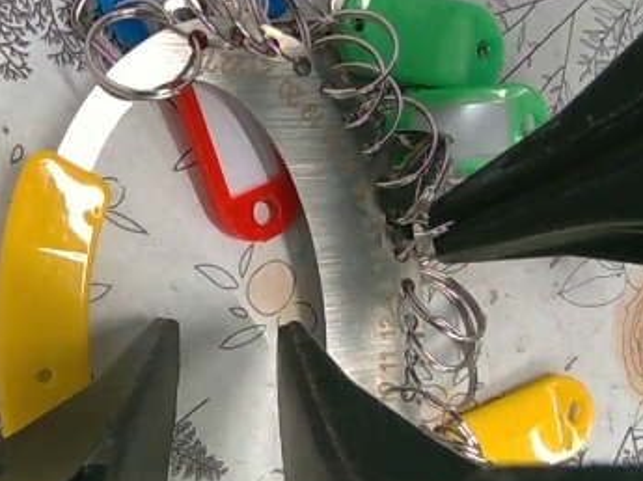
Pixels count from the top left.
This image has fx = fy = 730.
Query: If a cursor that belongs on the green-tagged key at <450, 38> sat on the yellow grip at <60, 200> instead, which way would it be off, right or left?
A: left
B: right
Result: A
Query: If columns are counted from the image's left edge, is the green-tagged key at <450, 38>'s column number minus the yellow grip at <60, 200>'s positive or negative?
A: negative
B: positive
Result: B
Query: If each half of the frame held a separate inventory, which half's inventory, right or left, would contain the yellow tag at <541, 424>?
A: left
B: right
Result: B
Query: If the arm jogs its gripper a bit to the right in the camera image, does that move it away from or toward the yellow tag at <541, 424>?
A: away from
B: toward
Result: B
